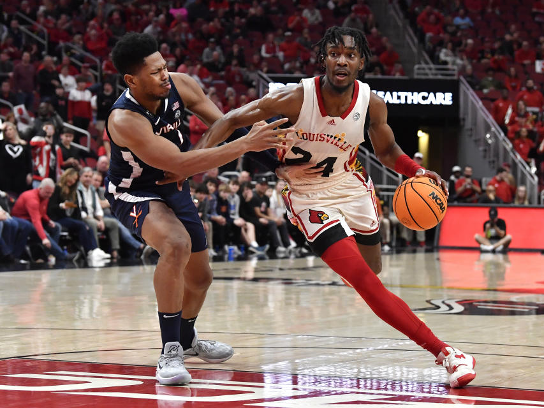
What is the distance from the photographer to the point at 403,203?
5.02 meters

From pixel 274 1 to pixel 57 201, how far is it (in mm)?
13080

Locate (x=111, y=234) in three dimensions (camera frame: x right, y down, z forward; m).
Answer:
(-2.56, 0.48, 13.60)

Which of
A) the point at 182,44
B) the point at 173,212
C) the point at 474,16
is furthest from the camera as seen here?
the point at 474,16

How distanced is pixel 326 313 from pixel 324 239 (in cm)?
249

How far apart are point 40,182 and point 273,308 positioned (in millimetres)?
6763

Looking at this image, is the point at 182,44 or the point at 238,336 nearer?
the point at 238,336

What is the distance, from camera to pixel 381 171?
19990mm

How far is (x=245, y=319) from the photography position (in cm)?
674

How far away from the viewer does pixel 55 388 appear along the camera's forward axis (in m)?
4.08

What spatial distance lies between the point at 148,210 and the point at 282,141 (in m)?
0.86

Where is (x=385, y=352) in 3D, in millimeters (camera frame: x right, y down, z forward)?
(704, 923, 5267)

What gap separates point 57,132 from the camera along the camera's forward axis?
49.0ft

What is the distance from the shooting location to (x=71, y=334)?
19.5 ft

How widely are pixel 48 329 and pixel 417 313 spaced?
3007 millimetres

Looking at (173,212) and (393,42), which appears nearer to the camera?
(173,212)

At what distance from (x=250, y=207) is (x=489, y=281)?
6283 millimetres

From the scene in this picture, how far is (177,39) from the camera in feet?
68.7

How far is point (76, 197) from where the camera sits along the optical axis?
1291 cm

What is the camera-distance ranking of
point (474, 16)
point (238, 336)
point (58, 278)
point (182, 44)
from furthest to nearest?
1. point (474, 16)
2. point (182, 44)
3. point (58, 278)
4. point (238, 336)

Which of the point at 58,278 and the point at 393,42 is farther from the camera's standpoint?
the point at 393,42

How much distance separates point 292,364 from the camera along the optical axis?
486 cm

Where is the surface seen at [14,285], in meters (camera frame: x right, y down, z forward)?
(-2.79, 0.88, 9.21)
